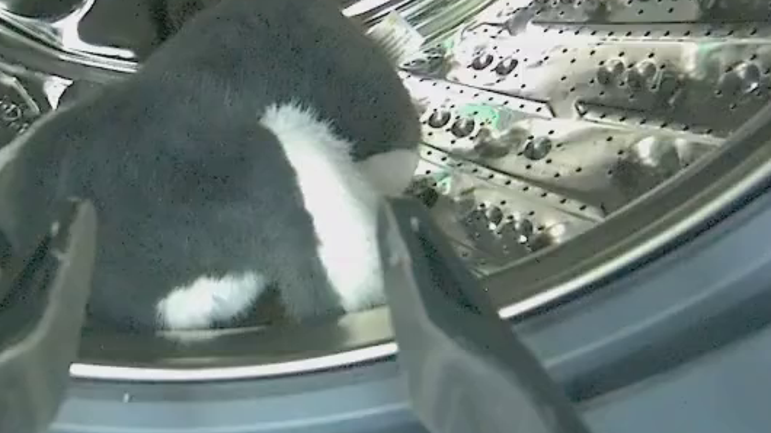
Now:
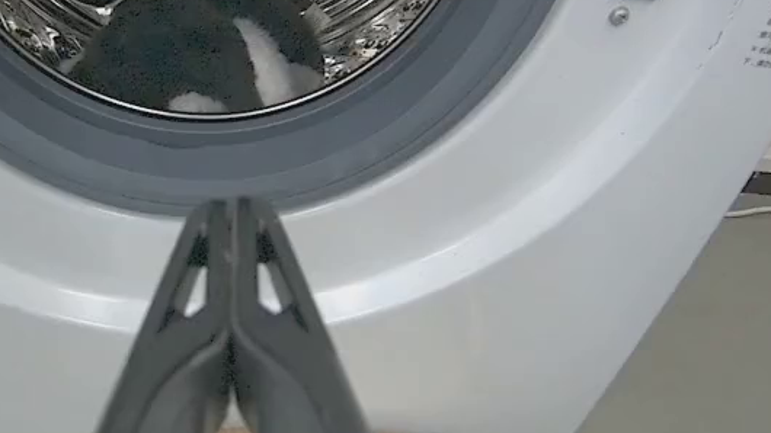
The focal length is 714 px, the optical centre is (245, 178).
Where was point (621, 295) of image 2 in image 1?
out of view
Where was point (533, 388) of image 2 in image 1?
out of view
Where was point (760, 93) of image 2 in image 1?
out of view
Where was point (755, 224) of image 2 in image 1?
out of view
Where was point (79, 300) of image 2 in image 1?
out of view
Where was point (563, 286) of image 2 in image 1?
out of view
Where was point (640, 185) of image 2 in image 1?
out of view
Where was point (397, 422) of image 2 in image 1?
out of view
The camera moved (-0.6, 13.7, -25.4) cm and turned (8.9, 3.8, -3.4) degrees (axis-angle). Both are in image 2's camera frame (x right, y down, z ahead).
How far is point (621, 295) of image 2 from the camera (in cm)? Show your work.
In image 1: out of view, so can't triangulate
Depth ≈ 42.4 cm
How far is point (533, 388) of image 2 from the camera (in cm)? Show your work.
In image 1: out of view, so can't triangulate
Depth ≈ 47.5 cm
